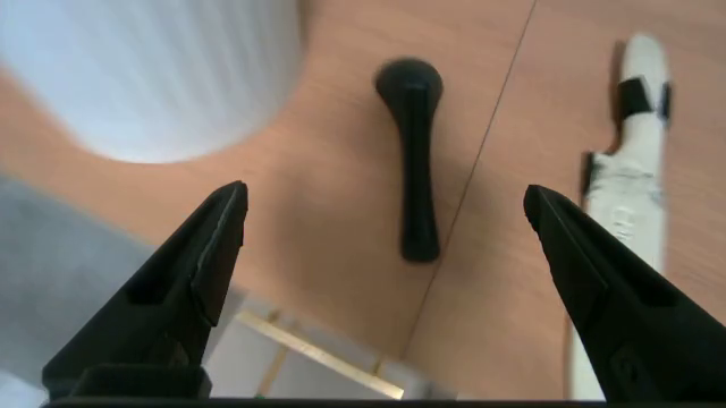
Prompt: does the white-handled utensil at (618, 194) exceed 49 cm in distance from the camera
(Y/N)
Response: N

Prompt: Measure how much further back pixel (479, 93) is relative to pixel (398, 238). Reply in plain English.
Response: By about 6.0 cm.

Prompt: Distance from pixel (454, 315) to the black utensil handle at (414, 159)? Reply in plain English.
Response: Estimated: 9.0 cm.

